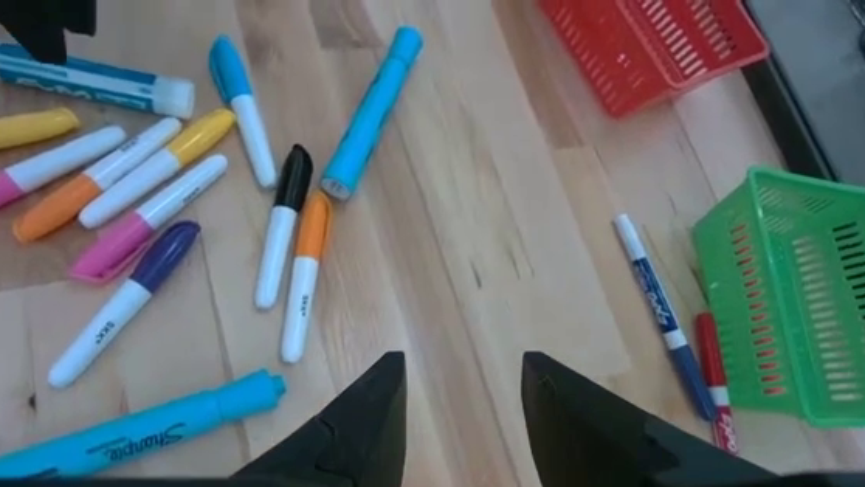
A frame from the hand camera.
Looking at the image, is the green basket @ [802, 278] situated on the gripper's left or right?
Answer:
Right for the green basket @ [802, 278].
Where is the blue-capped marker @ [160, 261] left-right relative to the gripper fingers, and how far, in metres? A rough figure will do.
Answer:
Should be 0.13 m to the left.
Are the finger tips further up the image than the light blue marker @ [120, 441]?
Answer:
Yes.
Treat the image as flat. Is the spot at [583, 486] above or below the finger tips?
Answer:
In the image, the spot at [583, 486] is below the finger tips.
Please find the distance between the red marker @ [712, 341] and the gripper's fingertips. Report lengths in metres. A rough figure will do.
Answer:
It's 0.27 m.
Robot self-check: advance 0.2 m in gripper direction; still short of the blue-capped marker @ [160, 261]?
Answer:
no
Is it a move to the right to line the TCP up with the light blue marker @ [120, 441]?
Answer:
no
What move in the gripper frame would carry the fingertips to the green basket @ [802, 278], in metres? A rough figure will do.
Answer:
Shift 0.27 m to the right, 0.07 m down and 0.25 m forward.
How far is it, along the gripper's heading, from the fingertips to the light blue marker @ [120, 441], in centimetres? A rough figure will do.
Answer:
7 cm ahead.
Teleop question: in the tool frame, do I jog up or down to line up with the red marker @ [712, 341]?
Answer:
For pointing at the red marker @ [712, 341], the required vertical shift in gripper coordinates is down.
